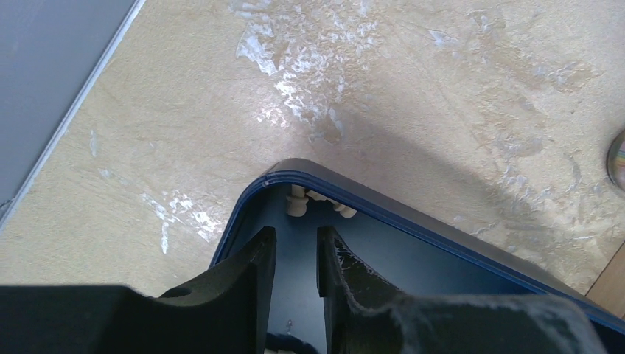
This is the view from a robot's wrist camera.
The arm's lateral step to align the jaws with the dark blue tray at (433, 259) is 3 in to the right.
